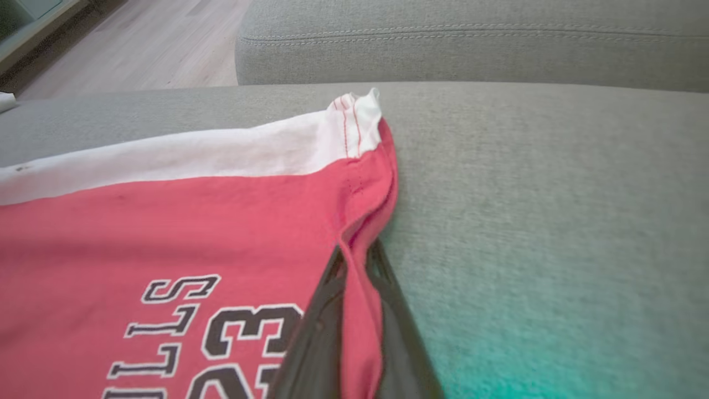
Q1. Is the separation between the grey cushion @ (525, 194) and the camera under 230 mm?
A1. yes

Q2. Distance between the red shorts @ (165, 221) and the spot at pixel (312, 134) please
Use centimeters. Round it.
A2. Looks like 8 cm.

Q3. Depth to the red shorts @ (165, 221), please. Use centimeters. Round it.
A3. Looks like 12 cm.

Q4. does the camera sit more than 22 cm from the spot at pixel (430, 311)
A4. no

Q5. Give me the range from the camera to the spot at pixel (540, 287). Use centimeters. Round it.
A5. Roughly 9 cm.

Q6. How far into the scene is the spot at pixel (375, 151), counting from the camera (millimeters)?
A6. 113 mm from the camera.

